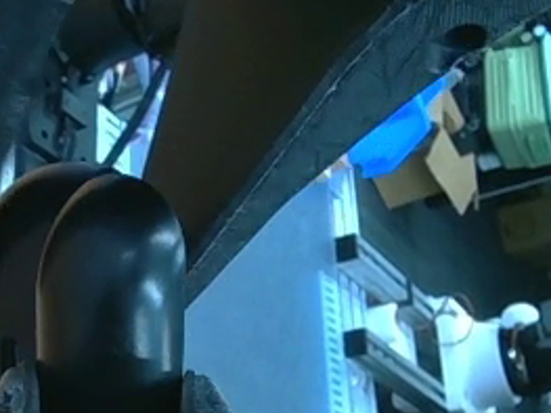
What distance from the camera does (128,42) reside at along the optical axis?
0.60 meters

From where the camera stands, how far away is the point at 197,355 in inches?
27.00

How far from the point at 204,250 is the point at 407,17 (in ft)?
0.17

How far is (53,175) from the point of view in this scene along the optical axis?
0.15 metres

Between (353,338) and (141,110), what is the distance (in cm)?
40.4

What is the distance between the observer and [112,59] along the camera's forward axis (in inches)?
24.23

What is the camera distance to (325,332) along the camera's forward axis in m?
0.92

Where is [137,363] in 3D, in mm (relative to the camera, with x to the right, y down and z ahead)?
(-21, 23, 132)

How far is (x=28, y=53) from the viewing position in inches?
4.87

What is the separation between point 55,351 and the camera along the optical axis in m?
0.13

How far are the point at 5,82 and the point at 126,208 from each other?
26 mm

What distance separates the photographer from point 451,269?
445.7 cm

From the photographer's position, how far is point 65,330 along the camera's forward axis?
0.13m

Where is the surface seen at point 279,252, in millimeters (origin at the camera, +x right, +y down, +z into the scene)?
(1, 45, 873)

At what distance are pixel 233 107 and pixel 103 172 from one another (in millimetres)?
26

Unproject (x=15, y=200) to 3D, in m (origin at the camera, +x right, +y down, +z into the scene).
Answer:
(-0.045, -0.001, 0.151)

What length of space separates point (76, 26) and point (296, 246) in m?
0.38

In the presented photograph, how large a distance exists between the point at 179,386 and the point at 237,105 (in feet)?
0.17
